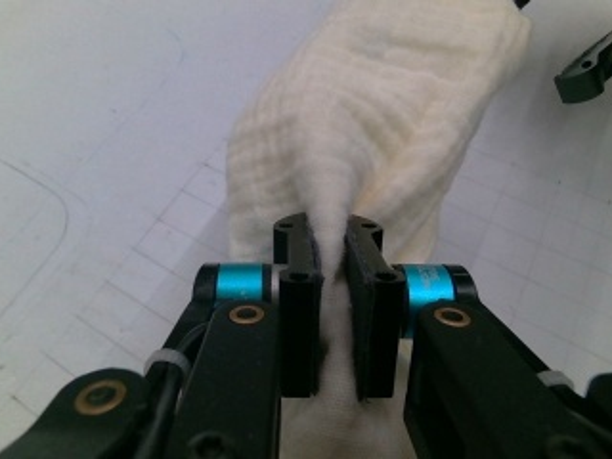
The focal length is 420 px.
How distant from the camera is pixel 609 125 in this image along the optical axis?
23.8cm

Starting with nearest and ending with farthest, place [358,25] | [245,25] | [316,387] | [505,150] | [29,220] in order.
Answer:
[316,387], [358,25], [29,220], [505,150], [245,25]

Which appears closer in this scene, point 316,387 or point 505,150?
point 316,387

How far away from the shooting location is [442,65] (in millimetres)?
124

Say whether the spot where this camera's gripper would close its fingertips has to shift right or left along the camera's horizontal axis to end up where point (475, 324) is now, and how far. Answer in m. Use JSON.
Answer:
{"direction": "right", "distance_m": 0.024}

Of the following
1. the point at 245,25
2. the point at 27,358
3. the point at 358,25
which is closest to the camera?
the point at 358,25

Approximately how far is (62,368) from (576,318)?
0.223m

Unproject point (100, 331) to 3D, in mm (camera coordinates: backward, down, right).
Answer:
(-178, 45, -91)

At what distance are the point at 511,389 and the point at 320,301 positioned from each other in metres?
0.040

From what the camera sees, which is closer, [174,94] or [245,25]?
[174,94]

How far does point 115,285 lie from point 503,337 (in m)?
0.172

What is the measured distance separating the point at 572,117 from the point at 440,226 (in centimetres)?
11.0

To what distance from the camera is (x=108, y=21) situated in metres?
0.279

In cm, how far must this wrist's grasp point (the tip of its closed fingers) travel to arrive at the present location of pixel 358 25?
7.1

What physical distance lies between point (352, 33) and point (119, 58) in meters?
0.199

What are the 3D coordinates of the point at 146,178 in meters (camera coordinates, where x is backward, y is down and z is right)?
(-0.217, -0.027, -0.085)

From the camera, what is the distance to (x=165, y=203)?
0.210 meters

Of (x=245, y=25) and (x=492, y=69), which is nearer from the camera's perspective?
(x=492, y=69)

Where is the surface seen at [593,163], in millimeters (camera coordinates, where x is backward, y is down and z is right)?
(-225, -35, 151)

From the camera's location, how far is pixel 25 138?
9.02 inches

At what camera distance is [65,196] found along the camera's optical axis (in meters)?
0.211

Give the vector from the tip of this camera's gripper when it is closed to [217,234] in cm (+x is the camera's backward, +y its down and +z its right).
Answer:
(-8.8, -0.5, -4.7)

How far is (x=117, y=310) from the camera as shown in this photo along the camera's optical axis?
183 millimetres

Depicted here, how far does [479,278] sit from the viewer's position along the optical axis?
0.194 meters

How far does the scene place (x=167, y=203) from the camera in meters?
0.210

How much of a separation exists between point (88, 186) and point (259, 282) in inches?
6.75

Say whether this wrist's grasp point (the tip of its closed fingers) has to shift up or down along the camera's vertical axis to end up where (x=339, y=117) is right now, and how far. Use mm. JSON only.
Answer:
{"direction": "up", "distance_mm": 37}
